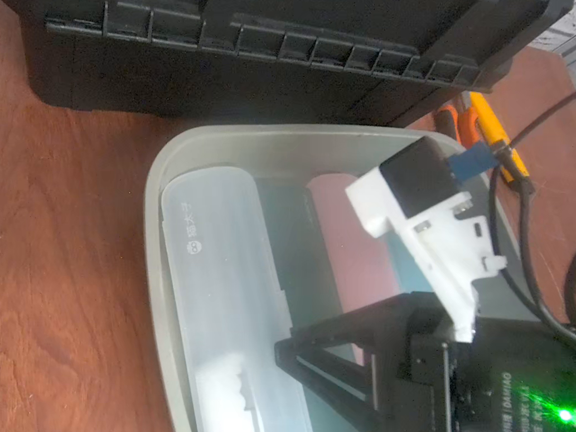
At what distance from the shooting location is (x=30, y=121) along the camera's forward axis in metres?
0.26

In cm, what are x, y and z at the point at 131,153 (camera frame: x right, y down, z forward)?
(-13.0, -4.9, 29.4)

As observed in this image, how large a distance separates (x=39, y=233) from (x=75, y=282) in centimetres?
4.2

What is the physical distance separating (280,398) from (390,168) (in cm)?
15.6

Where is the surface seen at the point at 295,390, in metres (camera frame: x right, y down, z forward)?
(0.004, 0.113, 0.259)

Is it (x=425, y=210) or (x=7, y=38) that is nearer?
(x=425, y=210)

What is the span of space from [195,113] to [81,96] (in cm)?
9.8

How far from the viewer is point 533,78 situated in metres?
0.72

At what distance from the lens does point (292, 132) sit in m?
0.31

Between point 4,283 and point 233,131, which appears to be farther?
point 233,131

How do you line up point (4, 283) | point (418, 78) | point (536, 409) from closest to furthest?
1. point (536, 409)
2. point (4, 283)
3. point (418, 78)

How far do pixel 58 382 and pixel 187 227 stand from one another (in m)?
0.13

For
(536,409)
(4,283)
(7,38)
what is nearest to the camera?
(536,409)

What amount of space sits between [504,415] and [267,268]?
0.491 ft

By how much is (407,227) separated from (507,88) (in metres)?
0.57

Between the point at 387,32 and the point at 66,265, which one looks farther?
the point at 387,32

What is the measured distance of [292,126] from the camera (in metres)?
0.31

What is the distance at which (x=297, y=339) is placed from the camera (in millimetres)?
251

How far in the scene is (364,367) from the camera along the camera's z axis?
0.729 feet

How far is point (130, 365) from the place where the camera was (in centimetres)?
23.9

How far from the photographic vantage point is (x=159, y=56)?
24.2 centimetres

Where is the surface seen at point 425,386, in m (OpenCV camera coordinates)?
(0.062, 0.075, 0.191)

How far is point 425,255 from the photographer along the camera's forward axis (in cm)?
19.7
